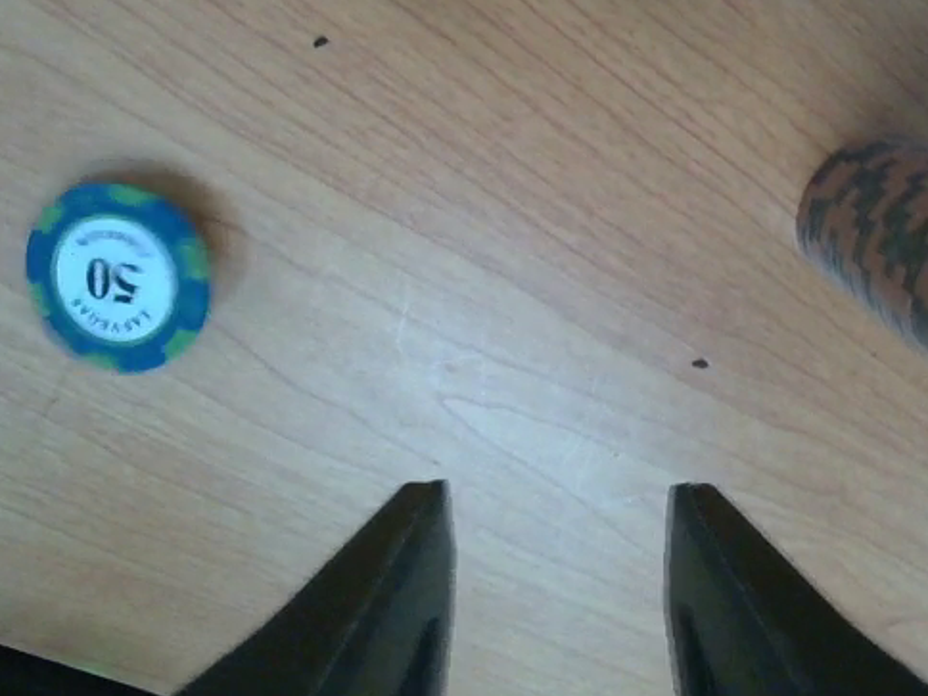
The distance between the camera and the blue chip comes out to 15 centimetres.
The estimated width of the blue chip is 4 centimetres.
